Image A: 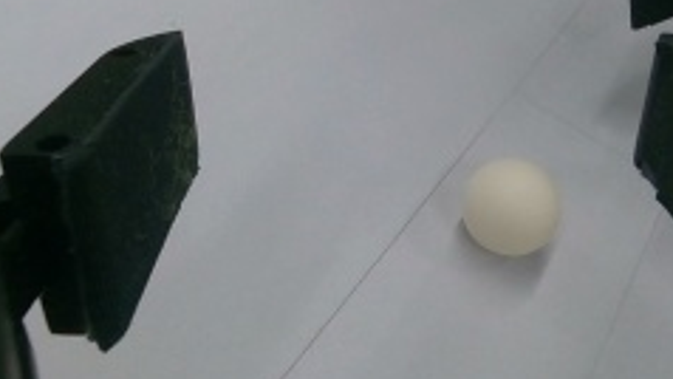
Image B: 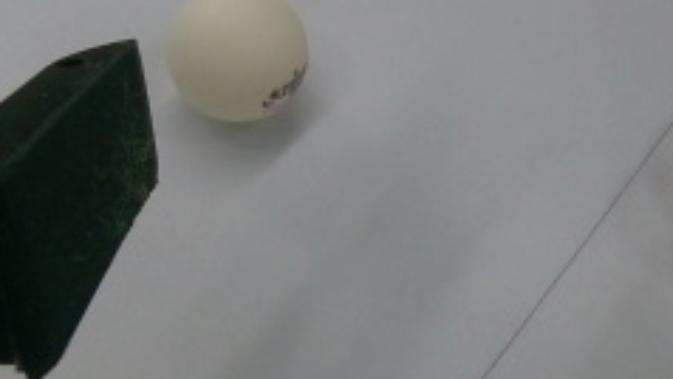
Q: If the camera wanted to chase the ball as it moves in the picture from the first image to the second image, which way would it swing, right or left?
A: left
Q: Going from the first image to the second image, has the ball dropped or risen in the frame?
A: risen
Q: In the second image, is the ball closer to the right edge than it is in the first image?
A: no
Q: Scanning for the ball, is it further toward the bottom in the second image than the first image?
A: no
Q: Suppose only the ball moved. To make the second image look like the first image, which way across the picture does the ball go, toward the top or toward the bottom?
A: toward the bottom
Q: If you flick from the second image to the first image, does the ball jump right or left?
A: right
